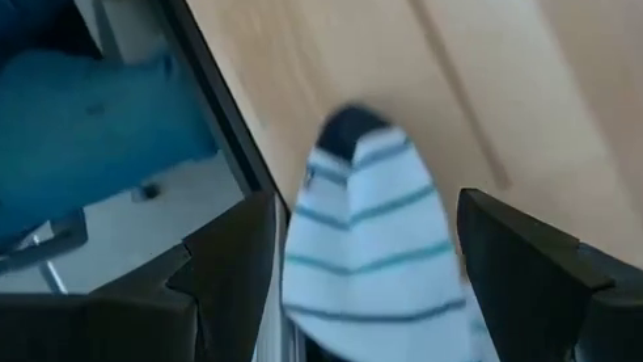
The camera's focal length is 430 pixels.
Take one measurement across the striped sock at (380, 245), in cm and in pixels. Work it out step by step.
Physical size ≈ 7.2 cm
Opposite edges: (282, 269), (448, 230)
Apparent size = √((448 − 282)² + (269 − 230)²) = 171 px
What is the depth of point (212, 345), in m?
0.064
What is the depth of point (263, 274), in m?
0.090
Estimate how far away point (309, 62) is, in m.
0.203
